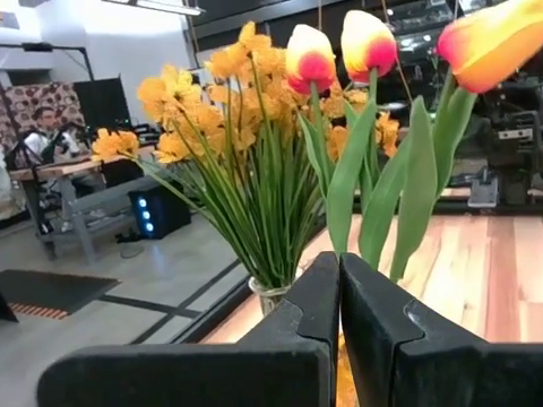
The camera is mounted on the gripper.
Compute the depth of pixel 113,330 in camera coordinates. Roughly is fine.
2.2 m

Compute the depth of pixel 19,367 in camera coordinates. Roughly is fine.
2.0 m

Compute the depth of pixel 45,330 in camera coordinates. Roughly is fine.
2.3 m

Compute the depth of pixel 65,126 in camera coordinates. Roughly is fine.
3.8 m

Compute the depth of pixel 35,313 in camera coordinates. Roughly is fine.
2.6 m

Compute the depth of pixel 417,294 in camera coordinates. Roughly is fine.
0.5 m

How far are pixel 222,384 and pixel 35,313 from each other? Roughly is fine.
3.1 m

